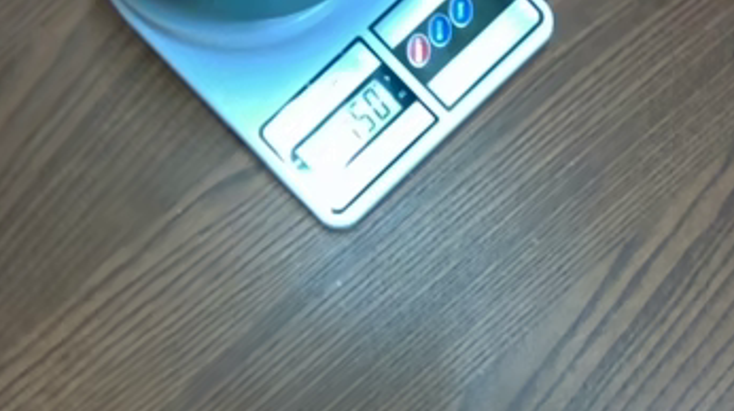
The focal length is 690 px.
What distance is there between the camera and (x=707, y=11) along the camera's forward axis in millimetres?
359

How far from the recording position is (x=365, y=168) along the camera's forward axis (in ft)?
1.084

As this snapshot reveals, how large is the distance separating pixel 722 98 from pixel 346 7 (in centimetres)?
19.1

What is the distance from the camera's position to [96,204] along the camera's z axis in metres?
0.348

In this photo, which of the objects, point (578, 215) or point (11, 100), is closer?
point (578, 215)

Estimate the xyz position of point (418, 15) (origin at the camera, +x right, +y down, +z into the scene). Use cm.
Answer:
(2.5, -9.0, 34.1)

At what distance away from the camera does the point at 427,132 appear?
33.5 cm

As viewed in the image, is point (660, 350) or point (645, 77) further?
point (645, 77)

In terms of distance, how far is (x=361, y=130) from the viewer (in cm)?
33.3

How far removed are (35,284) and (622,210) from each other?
0.293 metres

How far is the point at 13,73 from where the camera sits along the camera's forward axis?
0.365m

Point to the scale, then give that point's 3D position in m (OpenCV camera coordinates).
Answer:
(389, 106), at (0.011, -0.046, 0.335)

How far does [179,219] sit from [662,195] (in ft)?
0.784

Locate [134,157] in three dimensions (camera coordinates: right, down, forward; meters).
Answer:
(-0.117, -0.023, 0.352)

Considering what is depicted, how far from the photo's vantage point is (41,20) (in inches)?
14.59

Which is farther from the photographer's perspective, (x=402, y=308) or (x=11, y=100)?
(x=11, y=100)

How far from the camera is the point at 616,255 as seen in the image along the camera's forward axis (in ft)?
1.094

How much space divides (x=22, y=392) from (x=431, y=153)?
0.233m
